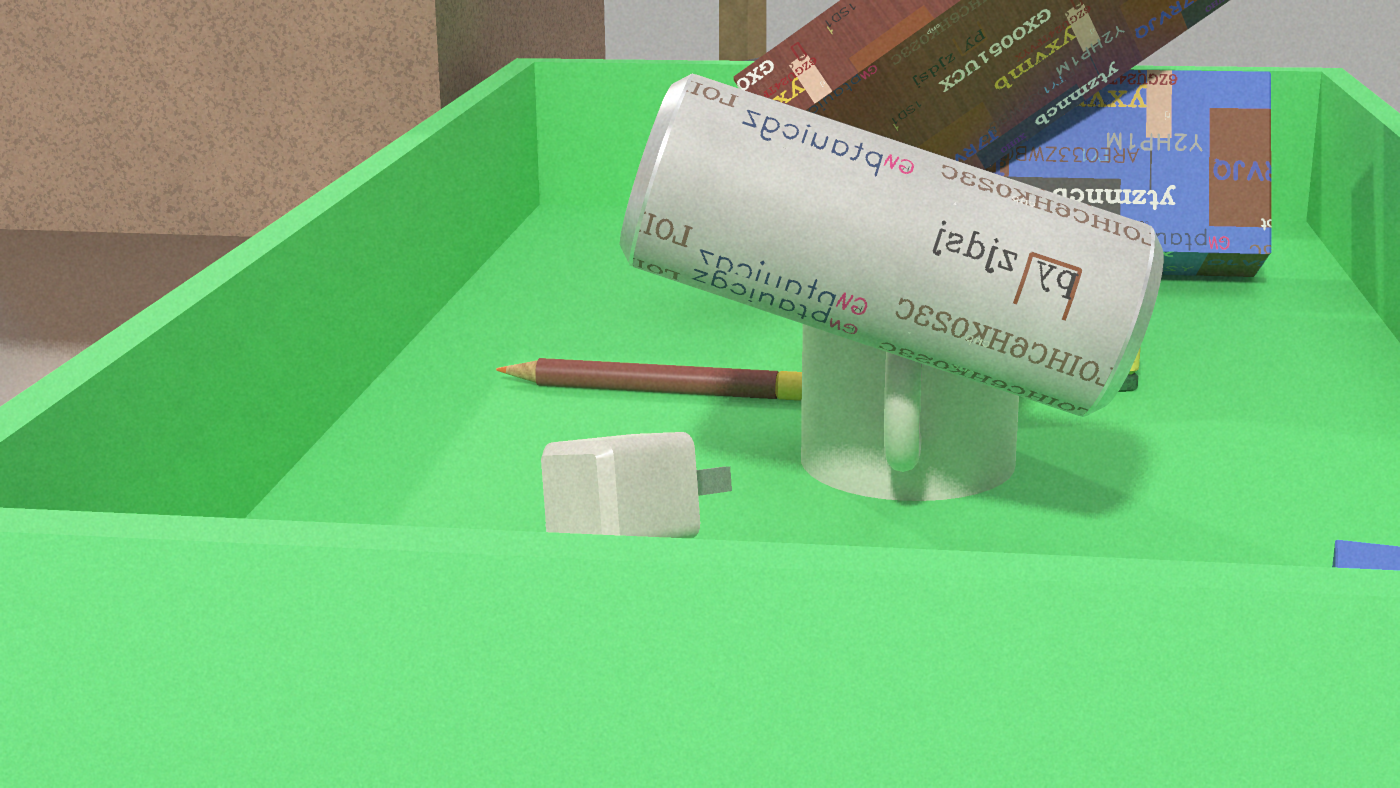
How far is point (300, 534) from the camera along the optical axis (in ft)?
1.15

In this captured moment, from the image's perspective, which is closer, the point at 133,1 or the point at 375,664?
the point at 375,664

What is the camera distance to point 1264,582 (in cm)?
32.6

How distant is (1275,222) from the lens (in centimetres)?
88.1

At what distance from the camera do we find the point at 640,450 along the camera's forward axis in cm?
43.3

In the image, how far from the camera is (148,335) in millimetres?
473

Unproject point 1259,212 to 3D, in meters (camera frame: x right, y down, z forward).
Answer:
(0.231, -0.075, 0.756)

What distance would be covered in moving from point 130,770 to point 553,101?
1.937 feet

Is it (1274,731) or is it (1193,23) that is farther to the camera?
(1193,23)

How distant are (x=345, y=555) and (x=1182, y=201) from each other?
50.7 centimetres

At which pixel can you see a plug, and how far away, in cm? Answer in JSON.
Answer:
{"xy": [627, 485], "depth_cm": 42.9}

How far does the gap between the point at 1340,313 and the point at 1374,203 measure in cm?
5.0

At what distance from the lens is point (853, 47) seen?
701mm

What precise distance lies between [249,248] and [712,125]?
0.17 meters

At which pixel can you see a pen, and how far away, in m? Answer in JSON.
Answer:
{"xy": [660, 378], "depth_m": 0.643}

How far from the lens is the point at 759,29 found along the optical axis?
405.7 cm

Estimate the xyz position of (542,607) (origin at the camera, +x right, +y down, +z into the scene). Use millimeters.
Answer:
(-29, 40, 342)

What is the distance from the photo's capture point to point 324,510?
0.55m
